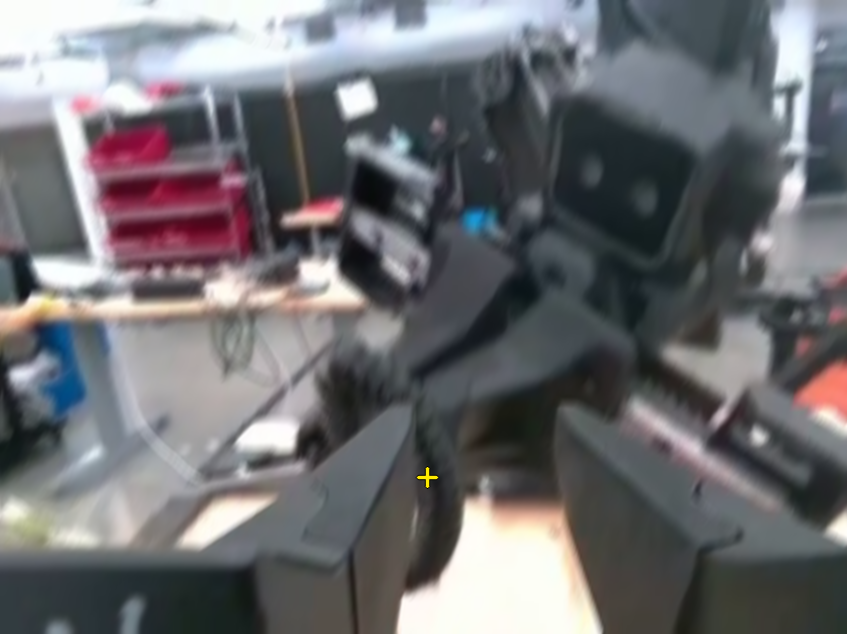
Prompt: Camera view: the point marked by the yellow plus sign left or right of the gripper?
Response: Left

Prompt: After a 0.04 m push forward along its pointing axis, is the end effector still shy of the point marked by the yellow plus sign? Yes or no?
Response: No

